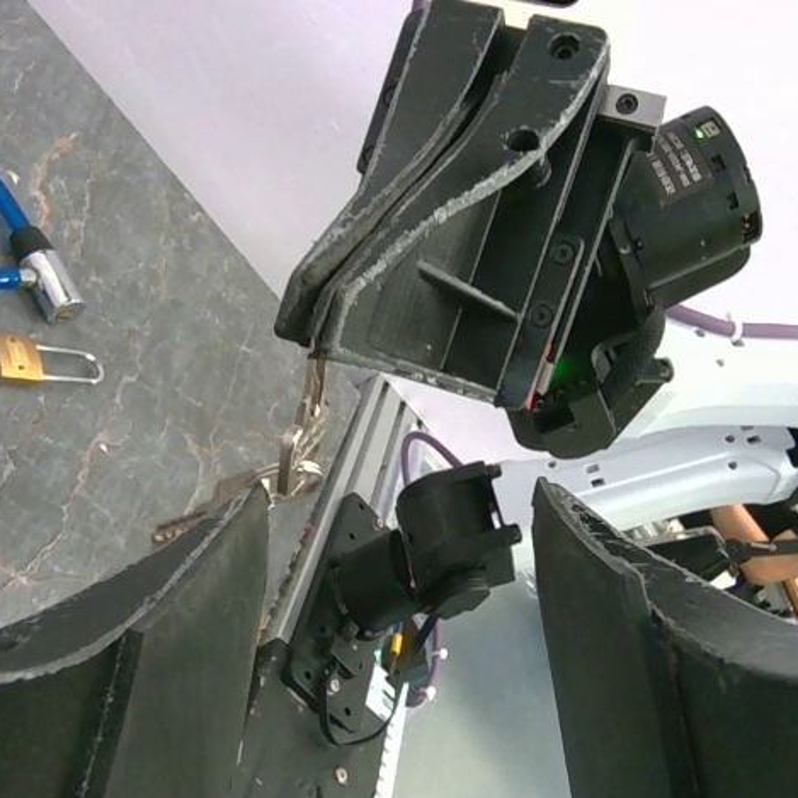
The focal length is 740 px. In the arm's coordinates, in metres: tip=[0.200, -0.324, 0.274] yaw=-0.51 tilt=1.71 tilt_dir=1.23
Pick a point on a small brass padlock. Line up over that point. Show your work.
Small brass padlock: pixel (11, 349)
Where the gripper would land: left of the picture
Offset right in the picture: about -0.054 m (as if seen from straight overhead; perspective puts the point's pixel right of the landing spot)
Offset up in the picture: about 0.238 m
Picture right, in the arm's axes = (cos(yaw), sin(yaw)) = (cos(-0.51), sin(-0.51)) = (0.873, -0.488)
Picture up, in the arm's axes = (-sin(yaw), cos(yaw)) = (0.488, 0.873)
Move = offset right * picture right + offset up * picture up = -0.054 * (0.873, -0.488) + 0.238 * (0.488, 0.873) = (0.069, 0.234) m
New position = tip + move = (0.200, -0.324) + (0.069, 0.234) = (0.269, -0.090) m
Length of the move = sqrt(0.069^2 + 0.234^2) = 0.244 m
Lined up before moving (within 0.02 m)? 0.244 >= 0.02, so no
